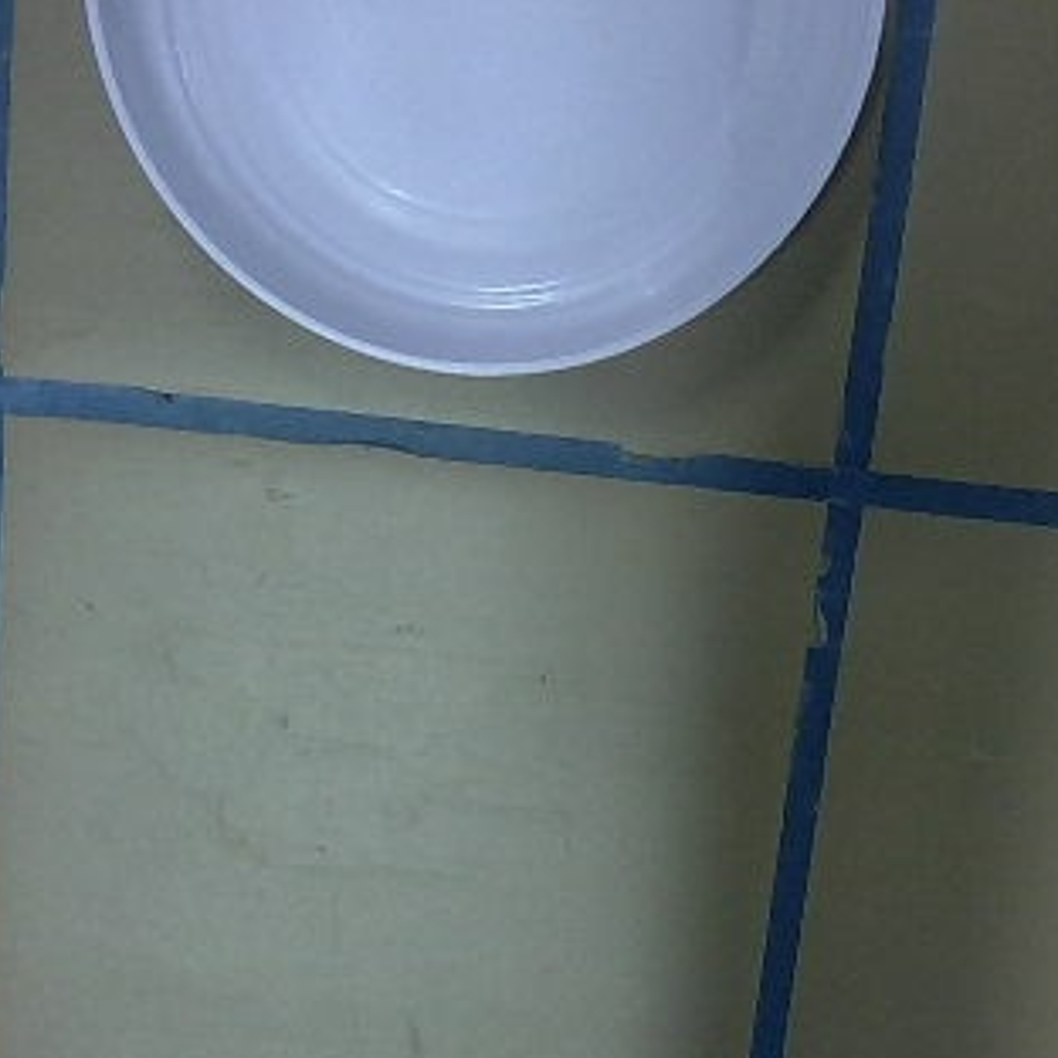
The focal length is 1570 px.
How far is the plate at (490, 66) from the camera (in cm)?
40.0
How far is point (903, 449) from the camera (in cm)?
44.1
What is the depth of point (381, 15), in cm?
41.3
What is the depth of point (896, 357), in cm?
43.6
